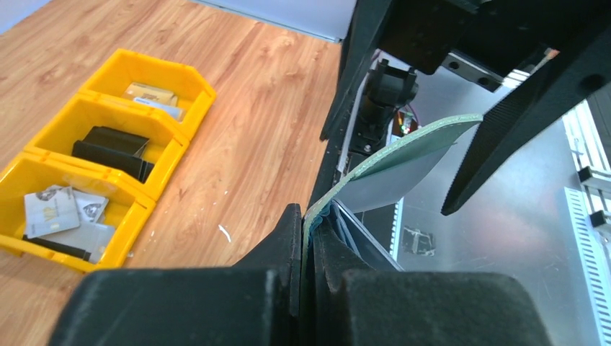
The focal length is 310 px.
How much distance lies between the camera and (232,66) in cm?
68.0

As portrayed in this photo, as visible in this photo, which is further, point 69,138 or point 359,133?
point 359,133

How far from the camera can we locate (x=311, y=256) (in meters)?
0.095

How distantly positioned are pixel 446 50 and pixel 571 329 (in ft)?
1.814

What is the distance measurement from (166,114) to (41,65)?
337 millimetres

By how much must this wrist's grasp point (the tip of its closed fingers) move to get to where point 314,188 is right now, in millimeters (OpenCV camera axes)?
(7, 3, 405)

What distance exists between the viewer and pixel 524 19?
0.474 ft

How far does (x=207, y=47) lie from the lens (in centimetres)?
70.2

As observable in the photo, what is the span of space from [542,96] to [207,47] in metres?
0.710

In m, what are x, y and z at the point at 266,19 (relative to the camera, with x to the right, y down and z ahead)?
(-0.120, -0.424, 0.840)

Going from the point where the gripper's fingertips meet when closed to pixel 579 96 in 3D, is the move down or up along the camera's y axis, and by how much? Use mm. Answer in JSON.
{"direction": "up", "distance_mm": 52}

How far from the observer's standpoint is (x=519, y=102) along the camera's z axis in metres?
0.147

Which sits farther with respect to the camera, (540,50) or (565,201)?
(565,201)

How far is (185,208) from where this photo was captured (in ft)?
1.624

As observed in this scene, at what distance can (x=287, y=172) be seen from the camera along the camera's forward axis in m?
0.559

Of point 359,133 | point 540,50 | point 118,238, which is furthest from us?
point 359,133

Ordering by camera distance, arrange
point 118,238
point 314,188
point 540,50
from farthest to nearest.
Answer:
point 314,188 → point 118,238 → point 540,50

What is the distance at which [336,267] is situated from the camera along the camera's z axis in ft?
0.264

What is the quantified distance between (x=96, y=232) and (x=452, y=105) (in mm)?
740

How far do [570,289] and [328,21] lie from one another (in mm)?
788

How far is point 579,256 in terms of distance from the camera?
55.9cm

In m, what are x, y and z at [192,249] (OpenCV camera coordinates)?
(-0.177, 0.109, 0.463)

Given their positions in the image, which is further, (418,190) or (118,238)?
(418,190)

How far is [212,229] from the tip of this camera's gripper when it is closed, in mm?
373

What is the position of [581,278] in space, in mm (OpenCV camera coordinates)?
(470, 178, 535)

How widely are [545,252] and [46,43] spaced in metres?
1.053

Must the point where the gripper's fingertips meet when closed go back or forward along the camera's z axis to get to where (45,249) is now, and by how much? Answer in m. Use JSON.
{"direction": "forward", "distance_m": 0.211}
